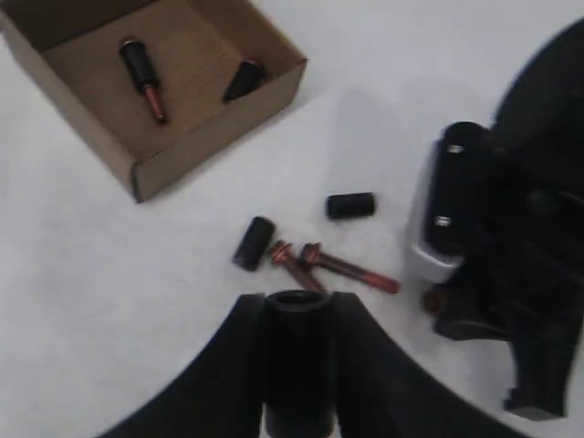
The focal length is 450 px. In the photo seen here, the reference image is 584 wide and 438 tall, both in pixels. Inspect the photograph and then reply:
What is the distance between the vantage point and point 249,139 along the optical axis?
0.381 meters

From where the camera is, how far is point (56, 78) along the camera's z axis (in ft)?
1.003

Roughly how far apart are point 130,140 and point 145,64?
7.0 centimetres

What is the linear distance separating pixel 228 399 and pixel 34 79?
0.357 metres

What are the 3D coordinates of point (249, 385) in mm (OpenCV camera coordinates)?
(-8, 35, 84)

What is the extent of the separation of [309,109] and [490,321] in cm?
24.0

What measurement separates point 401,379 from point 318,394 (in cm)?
3.5

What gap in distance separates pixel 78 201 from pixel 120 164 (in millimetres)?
42

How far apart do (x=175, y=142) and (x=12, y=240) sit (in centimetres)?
12.0

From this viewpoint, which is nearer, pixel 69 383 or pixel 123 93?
pixel 69 383

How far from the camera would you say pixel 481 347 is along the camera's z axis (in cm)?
34.2

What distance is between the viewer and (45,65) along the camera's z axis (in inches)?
12.16

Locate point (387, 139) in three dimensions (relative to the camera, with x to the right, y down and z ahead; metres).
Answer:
(0.089, -0.057, 0.422)

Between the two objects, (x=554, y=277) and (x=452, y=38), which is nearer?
(x=554, y=277)

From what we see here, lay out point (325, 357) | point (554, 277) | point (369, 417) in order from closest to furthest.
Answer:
point (369, 417)
point (325, 357)
point (554, 277)

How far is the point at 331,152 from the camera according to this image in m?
0.397

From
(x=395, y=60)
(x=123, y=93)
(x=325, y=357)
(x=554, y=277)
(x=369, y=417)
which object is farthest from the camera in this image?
(x=395, y=60)

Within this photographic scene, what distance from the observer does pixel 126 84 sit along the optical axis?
37.1cm

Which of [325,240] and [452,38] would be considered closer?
[325,240]

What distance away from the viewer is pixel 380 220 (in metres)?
0.376

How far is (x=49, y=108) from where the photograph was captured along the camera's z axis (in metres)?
0.343

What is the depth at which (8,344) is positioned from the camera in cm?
26.1

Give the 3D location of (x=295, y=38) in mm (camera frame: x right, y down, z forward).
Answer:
(2, -162, 455)
